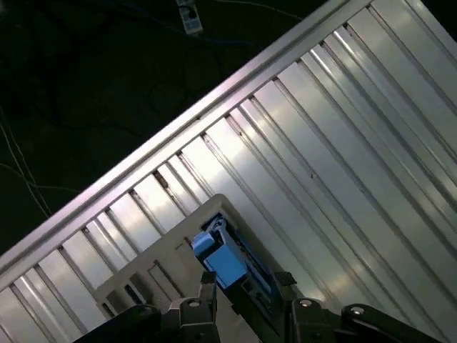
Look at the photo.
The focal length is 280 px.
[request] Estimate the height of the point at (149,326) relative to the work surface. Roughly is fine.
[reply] 261 mm
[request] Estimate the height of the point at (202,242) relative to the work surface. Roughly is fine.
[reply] 165 mm
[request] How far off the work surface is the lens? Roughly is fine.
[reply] 368 mm
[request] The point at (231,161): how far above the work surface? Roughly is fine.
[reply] 0 mm
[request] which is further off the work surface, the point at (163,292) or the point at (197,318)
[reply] the point at (197,318)
